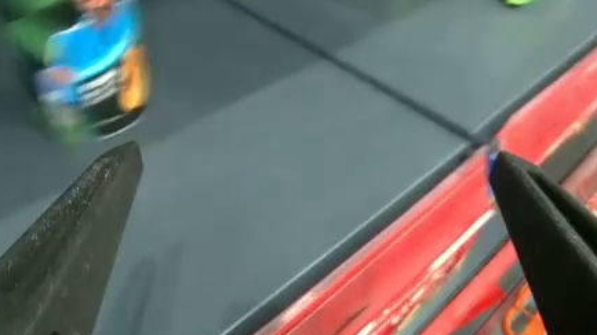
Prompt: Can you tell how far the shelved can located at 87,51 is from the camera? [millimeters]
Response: around 232 mm

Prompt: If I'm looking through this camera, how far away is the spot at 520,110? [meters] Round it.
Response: around 0.31 m

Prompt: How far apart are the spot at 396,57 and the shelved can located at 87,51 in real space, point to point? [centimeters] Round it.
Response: around 22 cm

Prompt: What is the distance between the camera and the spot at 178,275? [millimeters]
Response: around 195 mm

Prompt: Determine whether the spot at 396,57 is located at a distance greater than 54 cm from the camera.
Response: nope

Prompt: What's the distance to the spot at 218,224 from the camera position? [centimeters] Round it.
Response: around 22 cm

